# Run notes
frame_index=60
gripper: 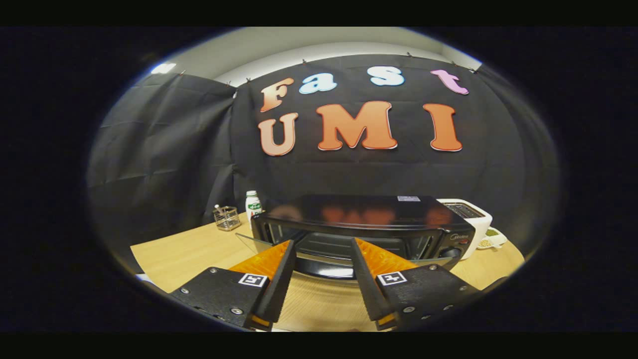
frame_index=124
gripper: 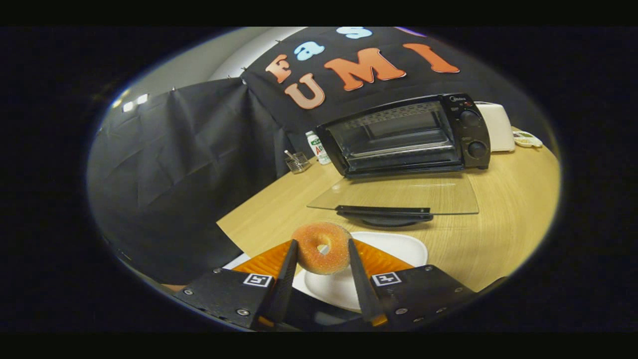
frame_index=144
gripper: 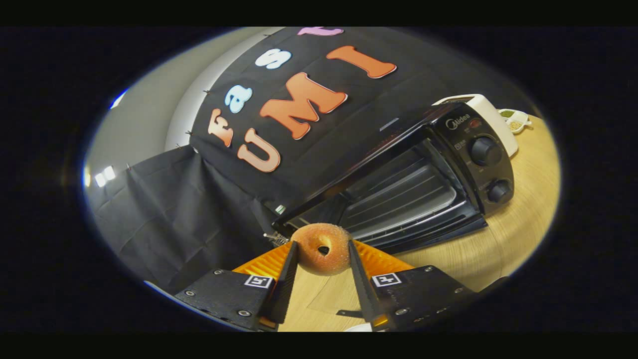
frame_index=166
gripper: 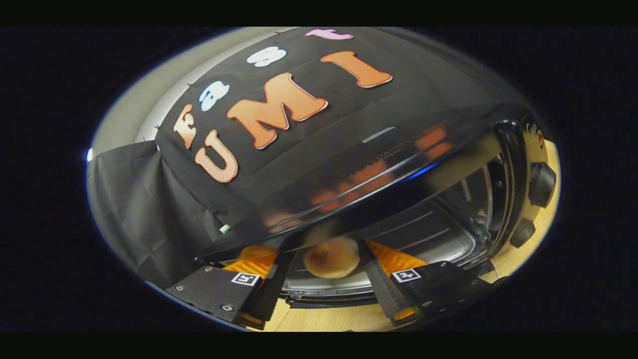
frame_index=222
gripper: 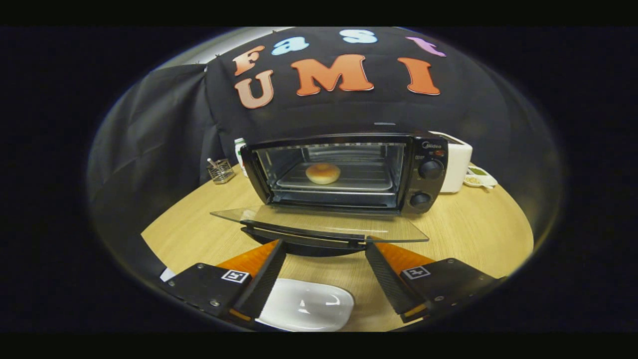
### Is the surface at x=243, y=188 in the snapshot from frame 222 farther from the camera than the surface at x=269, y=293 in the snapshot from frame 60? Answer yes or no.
yes

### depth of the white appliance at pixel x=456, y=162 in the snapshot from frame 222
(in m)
0.282

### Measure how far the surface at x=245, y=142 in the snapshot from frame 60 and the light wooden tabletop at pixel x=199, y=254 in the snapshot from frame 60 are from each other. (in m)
0.932

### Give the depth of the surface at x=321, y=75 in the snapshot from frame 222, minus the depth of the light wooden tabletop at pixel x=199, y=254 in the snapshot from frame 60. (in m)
0.270

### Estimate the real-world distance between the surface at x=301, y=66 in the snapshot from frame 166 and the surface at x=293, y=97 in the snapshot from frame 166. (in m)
0.180

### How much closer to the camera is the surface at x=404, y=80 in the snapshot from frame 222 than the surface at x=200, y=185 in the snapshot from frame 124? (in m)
0.289

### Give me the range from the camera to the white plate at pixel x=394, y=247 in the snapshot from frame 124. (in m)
0.187

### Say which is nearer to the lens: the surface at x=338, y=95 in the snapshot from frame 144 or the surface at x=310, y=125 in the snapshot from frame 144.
surface at x=338, y=95 in the snapshot from frame 144

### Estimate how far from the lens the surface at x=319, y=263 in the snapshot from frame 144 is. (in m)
0.129

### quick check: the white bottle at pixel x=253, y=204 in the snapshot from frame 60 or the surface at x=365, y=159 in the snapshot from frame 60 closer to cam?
white bottle at pixel x=253, y=204 in the snapshot from frame 60

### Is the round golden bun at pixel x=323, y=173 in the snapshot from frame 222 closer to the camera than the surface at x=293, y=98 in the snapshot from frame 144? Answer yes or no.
yes

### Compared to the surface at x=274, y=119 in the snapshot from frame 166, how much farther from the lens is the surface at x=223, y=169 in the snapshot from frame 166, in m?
0.159

